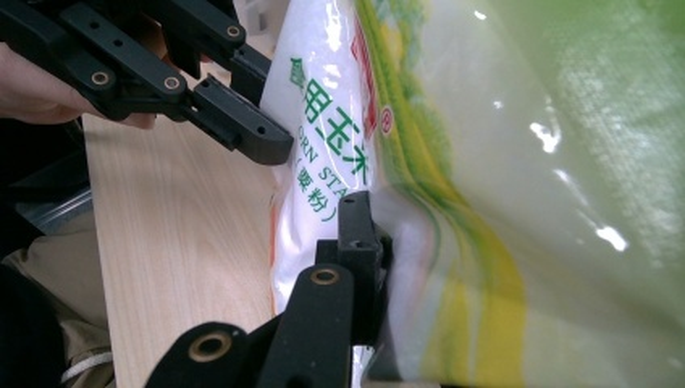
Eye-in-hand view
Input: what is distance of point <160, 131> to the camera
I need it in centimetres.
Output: 30.0cm.
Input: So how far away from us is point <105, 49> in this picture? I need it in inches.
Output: 5.0in.
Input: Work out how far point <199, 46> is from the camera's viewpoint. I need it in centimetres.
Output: 16.1cm.
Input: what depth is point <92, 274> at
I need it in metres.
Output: 0.332m.
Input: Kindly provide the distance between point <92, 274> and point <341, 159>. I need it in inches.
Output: 13.2in.
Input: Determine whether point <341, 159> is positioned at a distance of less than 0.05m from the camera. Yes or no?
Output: No.
